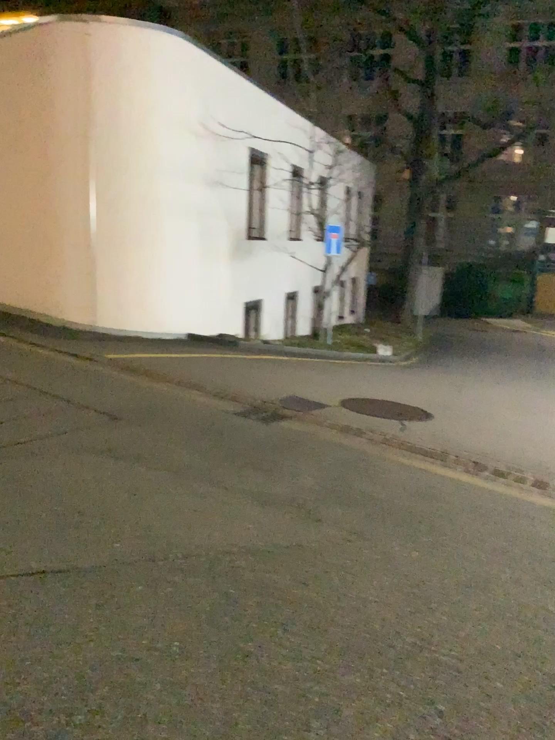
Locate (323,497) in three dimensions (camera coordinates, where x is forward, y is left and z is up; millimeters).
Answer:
(4086, -315, -899)

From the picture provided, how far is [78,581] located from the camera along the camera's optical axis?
2.86m

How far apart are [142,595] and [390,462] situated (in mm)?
2567

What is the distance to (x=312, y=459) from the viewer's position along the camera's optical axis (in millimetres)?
4797

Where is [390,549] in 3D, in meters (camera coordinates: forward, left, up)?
(3.43, -0.64, -1.05)

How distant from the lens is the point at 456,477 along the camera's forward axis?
4645 millimetres

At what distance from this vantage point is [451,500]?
165 inches

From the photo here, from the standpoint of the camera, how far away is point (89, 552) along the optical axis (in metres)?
3.12

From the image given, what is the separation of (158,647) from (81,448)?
239 centimetres

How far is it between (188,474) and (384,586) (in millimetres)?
1727

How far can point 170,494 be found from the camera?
393 cm

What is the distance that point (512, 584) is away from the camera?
3178mm

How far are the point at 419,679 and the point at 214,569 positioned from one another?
111cm

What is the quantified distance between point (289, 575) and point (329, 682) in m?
0.76

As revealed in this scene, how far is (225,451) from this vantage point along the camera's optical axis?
15.8 ft

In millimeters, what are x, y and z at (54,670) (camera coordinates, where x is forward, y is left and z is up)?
(2293, 825, -1151)

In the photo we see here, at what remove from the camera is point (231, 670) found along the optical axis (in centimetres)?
237

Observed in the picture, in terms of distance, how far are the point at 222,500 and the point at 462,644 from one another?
5.69 ft
